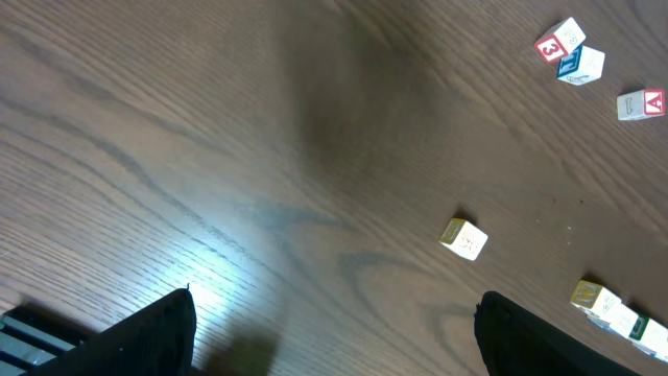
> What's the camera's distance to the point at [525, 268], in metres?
0.386 m
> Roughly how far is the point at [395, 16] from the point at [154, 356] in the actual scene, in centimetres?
37.3 cm
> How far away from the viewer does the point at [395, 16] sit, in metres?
0.358 m
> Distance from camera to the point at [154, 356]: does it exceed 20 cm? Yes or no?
no
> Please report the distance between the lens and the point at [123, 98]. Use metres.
0.309 m
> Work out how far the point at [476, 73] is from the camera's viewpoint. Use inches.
14.8 in
